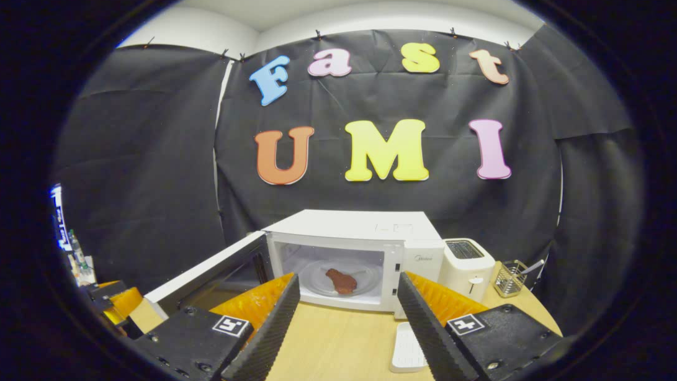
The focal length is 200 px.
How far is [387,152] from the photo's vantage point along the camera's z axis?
816 millimetres

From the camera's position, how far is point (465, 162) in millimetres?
704

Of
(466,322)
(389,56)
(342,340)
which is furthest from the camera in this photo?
(389,56)

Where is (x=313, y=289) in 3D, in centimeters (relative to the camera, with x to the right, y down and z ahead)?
(-7.2, 32.0, 50.1)

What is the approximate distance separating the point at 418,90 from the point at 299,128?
23.30 inches

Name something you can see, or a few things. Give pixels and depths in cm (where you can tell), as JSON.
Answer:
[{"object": "wooden counter", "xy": [339, 349], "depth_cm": 29.5}, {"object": "door", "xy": [202, 278], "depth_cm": 27.7}, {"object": "wire basket", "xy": [509, 279]}, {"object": "toaster", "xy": [466, 259], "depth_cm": 40.7}, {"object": "white microwave oven", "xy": [370, 231], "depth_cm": 46.7}, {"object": "glass turntable", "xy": [314, 278]}]

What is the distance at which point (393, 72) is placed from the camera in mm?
782

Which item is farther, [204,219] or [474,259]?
[204,219]

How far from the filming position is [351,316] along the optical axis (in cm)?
41.9

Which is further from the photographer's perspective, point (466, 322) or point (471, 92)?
point (471, 92)

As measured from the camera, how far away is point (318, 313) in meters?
0.438

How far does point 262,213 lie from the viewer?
89.2 cm

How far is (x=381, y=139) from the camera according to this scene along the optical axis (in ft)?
2.699

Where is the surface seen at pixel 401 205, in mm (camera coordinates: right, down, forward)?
(266, 71, 804)

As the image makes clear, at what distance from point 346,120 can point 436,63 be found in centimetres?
58.6

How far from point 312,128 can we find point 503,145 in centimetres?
87.8

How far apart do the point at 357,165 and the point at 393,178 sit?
16.6 cm

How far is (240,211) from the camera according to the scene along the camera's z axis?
2.984ft
